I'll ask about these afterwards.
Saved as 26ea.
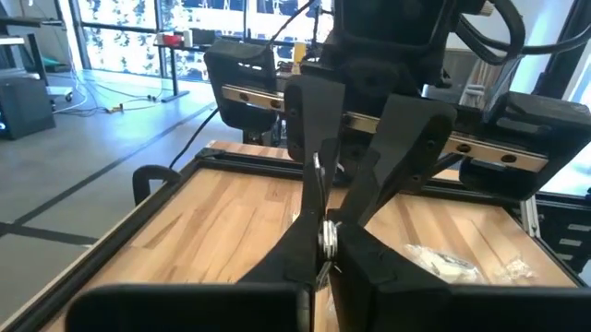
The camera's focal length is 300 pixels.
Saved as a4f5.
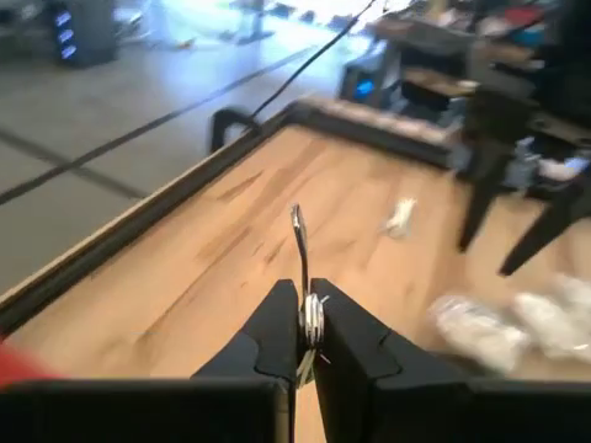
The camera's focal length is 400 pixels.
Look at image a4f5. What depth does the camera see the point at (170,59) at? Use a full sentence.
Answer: Along the camera's viewing axis, the point at (170,59) is 12.1 ft out.
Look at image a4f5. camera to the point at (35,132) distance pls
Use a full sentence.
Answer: Looking through the camera, the point at (35,132) is about 7.5 ft away.
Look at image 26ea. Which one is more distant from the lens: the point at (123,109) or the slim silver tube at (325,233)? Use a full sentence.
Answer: Seen from the camera, of the point at (123,109) and the slim silver tube at (325,233) the further one is the point at (123,109).
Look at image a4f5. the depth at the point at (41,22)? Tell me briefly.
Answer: The camera depth at the point at (41,22) is 10.7 ft.
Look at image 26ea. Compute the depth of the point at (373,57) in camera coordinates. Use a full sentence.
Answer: The estimated depth of the point at (373,57) from the camera is 0.5 ft.
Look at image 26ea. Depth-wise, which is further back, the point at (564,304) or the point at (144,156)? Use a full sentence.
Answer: Of the point at (564,304) and the point at (144,156), the one farther from the camera is the point at (144,156).
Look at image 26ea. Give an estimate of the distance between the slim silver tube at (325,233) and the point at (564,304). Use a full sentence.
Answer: The segment joining the slim silver tube at (325,233) and the point at (564,304) has a length of 0.2 ft.
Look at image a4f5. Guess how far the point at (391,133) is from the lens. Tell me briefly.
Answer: The camera depth at the point at (391,133) is 2.5 ft.
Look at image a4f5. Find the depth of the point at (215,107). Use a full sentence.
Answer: Looking through the camera, the point at (215,107) is about 9.7 ft away.
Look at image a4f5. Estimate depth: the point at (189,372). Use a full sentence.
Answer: Judging by eye, the point at (189,372) is 1.1 ft from the camera.
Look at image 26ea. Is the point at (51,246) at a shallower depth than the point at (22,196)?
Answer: Yes
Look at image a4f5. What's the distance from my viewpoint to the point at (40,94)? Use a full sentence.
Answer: The camera is separated from the point at (40,94) by 8.9 ft.
